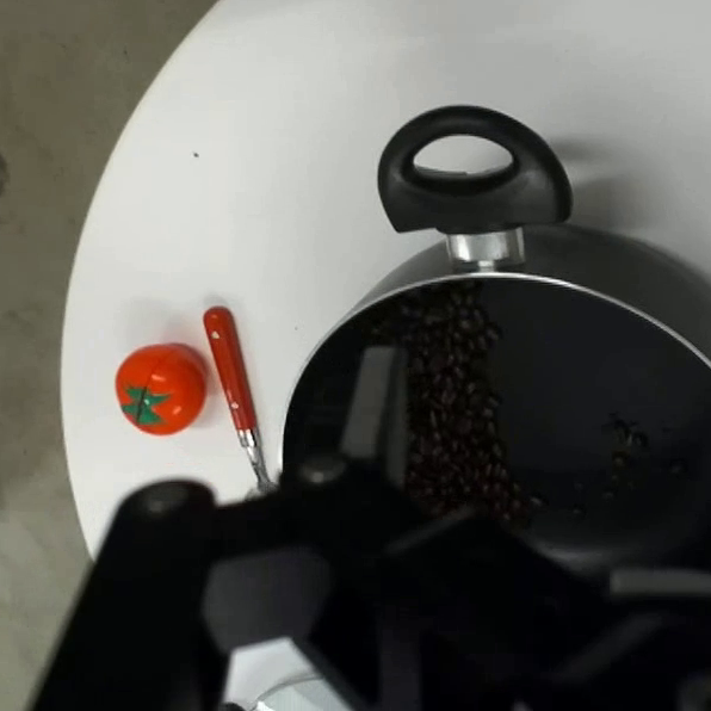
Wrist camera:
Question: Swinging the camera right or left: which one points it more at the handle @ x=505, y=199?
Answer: Right

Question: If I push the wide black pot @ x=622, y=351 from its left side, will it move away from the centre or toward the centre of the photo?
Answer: Away from the centre

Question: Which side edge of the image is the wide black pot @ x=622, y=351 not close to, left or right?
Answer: Left

